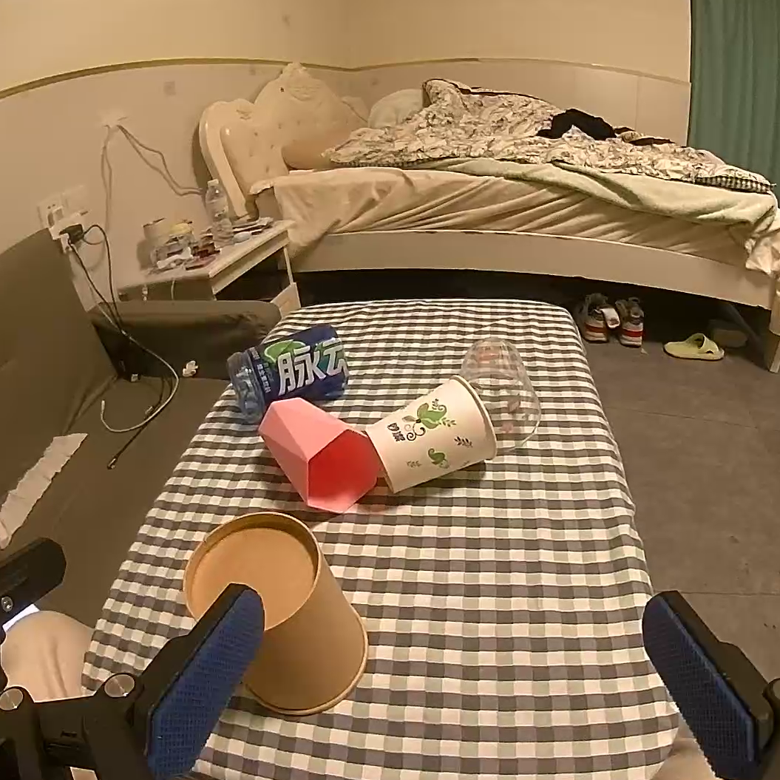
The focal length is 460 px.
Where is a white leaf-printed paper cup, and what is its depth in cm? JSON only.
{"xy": [437, 434], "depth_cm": 31.6}
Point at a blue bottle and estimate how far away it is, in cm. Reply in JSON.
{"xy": [305, 364], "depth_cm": 39.8}
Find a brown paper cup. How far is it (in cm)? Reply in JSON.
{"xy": [309, 661], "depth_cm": 19.9}
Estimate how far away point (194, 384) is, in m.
0.844
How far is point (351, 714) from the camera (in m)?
0.221
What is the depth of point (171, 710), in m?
0.060
